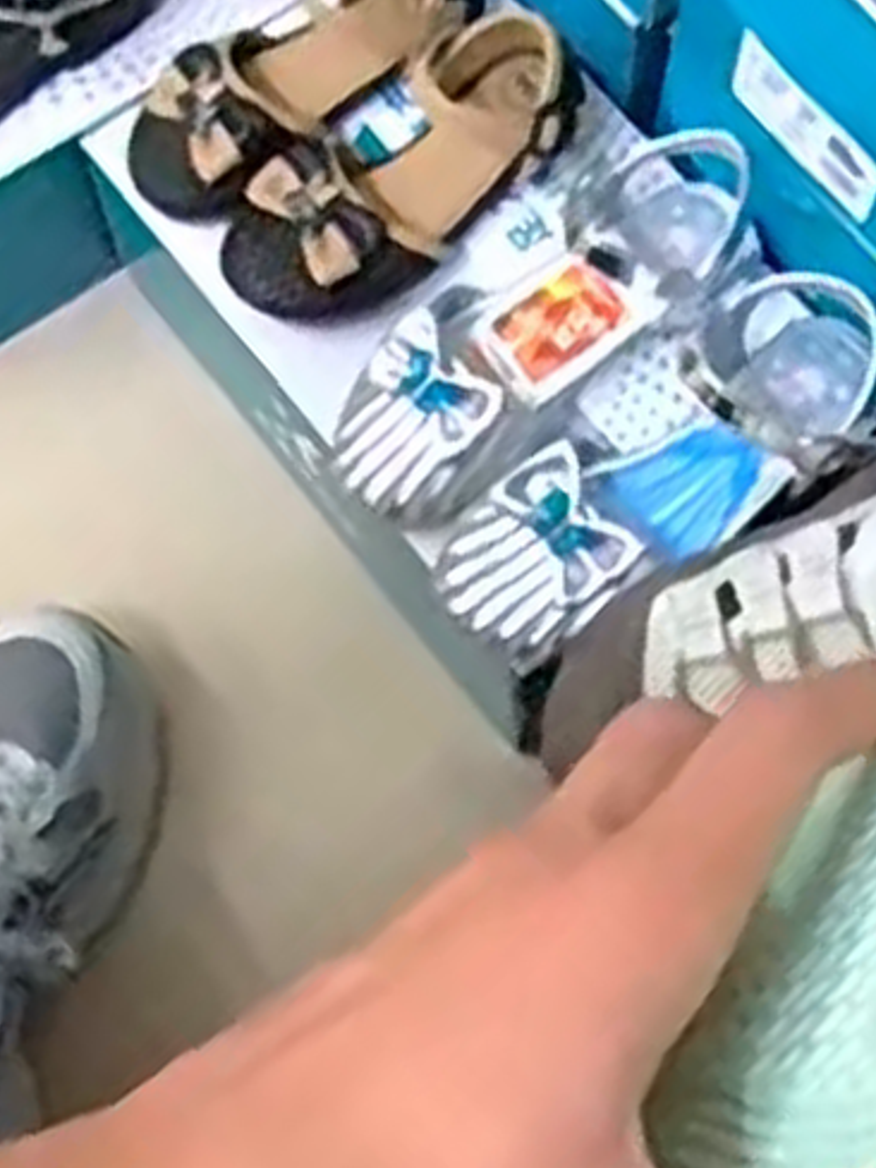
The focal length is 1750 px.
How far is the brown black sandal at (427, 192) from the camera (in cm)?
75.1
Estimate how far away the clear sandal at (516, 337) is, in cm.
71.6
